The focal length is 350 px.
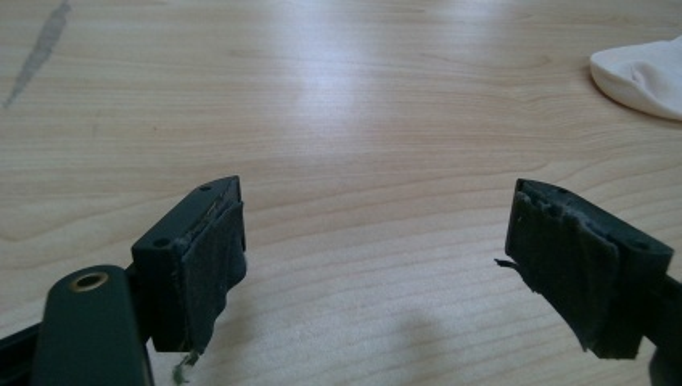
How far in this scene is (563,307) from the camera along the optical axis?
77mm

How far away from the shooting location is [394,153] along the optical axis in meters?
0.163

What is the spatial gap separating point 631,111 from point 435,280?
195 millimetres

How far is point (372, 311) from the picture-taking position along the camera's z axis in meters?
0.117

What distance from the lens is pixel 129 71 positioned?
16.8 centimetres

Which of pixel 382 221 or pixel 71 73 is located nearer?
pixel 382 221

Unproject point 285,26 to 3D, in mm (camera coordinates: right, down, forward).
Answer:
(-34, -103, 215)

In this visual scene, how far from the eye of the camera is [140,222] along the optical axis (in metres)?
0.122

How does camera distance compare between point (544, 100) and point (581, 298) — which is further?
point (544, 100)

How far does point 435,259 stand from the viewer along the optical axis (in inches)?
5.20

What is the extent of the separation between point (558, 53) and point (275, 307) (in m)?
0.265

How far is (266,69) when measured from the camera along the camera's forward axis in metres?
0.186

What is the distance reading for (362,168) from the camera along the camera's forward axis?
15.4 cm

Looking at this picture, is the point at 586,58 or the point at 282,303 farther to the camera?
the point at 586,58

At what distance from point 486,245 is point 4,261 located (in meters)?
0.166

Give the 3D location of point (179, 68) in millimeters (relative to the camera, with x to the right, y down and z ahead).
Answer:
(-82, -63, 175)

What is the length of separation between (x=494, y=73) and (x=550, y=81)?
1.58 inches
